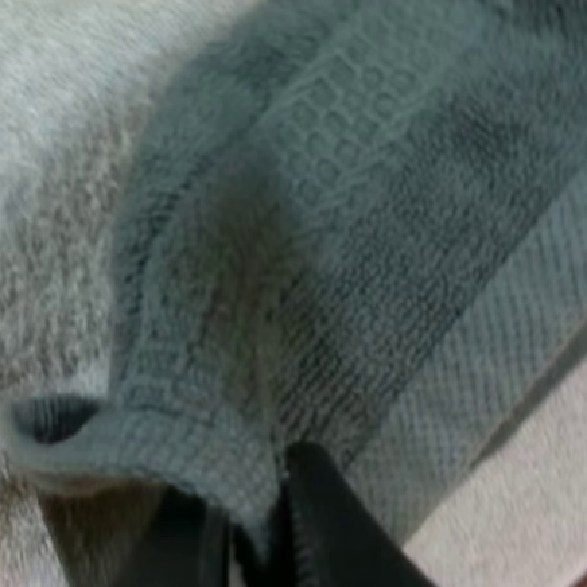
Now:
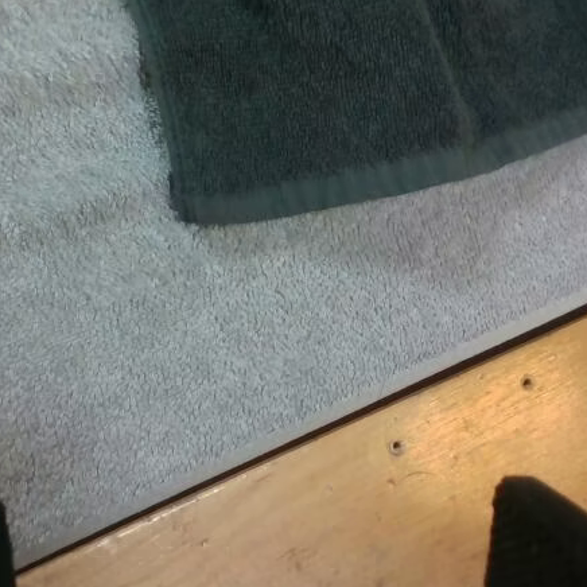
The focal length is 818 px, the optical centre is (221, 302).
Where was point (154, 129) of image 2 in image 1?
[41, 550]
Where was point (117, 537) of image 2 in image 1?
out of view
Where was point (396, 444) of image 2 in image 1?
out of view
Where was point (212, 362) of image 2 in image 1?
out of view
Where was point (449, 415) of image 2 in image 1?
out of view
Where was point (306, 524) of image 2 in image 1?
out of view
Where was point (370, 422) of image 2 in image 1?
out of view
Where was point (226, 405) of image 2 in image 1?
out of view
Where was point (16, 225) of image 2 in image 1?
out of view
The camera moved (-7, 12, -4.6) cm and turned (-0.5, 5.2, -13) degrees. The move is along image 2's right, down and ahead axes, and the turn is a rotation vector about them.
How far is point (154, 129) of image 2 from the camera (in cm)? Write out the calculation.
Match in image 1: (41, 550)
Lens distortion: small
Without the rotation = (41, 550) rotated by (0.5, -5.2, 13) degrees = (-90, 493)
Shift in y = 493 - 129 = 364 px
Pixels from centre = 493 - 302 = 191 px
Depth = (focal length * move down - pixels from centre * move ahead) / shift = (818 * 12 - 191 * (-4.6)) / 364 = (9816 - (-878.6)) / 364 = 10694.6 / 364 = 29.4 cm
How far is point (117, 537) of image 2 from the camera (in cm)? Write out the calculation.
Match in image 1: out of view, so can't triangulate
Estimated depth ≈ 28.6 cm
